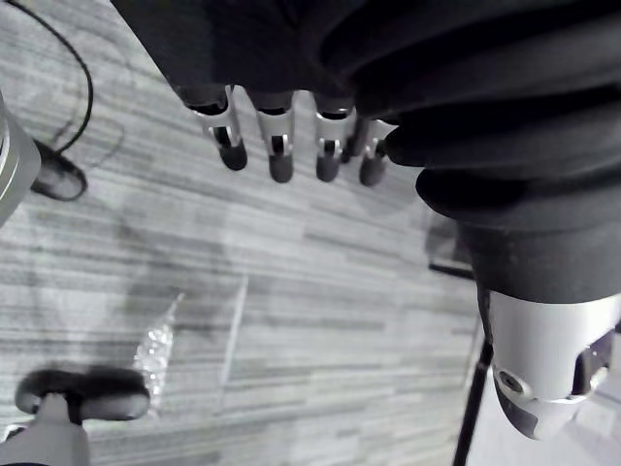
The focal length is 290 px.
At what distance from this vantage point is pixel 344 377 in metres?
0.838

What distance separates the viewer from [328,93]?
10.1 cm

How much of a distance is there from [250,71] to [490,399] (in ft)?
4.512

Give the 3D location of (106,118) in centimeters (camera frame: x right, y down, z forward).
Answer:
(-37.3, -21.7, 51.8)

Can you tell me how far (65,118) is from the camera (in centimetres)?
49.2

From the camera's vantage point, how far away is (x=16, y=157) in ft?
0.921

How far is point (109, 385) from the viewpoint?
556 millimetres

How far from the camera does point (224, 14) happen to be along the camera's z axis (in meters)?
0.073

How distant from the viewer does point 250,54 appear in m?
0.085

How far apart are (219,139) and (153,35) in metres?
0.075

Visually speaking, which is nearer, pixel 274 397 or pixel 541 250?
pixel 541 250

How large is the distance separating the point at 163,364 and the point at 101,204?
1.092 ft

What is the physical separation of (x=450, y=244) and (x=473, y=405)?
66.4cm

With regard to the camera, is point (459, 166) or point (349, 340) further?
point (349, 340)

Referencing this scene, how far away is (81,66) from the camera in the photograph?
49.7 cm

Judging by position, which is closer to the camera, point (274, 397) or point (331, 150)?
point (331, 150)

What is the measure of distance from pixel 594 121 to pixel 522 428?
129 mm

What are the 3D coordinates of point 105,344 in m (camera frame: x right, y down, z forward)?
(-0.396, 0.190, 0.547)

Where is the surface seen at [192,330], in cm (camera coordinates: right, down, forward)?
(-26.4, 18.6, 61.9)

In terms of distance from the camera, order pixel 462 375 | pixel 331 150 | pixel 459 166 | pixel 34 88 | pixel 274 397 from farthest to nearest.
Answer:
pixel 462 375
pixel 274 397
pixel 34 88
pixel 331 150
pixel 459 166

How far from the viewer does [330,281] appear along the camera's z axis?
777mm

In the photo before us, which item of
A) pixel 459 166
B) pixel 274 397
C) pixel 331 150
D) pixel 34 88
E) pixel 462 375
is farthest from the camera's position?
pixel 462 375

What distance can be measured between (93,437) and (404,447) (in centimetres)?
91.5
